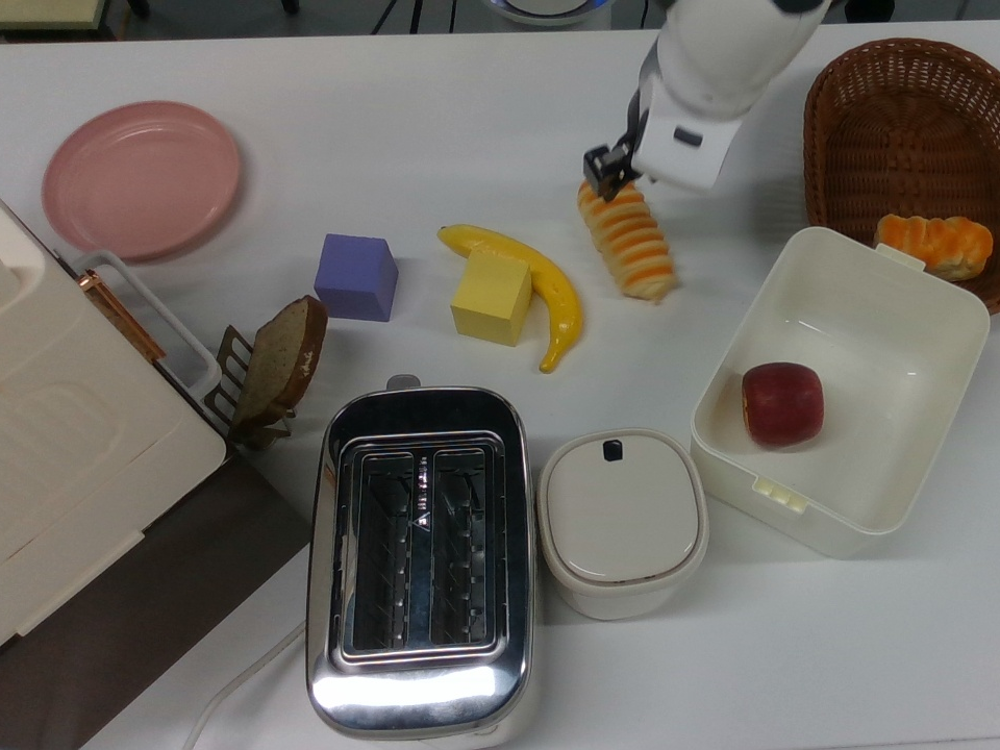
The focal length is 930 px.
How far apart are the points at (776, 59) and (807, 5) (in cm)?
4.6
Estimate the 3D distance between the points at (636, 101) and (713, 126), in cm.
8.7
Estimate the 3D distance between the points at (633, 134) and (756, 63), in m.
0.170
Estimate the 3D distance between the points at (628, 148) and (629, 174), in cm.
3.9
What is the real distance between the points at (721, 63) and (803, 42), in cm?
5.5
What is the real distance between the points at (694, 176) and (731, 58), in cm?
10.0
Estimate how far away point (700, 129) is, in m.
0.682
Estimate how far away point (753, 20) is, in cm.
57.4
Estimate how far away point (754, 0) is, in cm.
56.4
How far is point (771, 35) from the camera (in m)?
0.584
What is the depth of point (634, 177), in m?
0.819
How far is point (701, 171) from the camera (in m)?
0.685
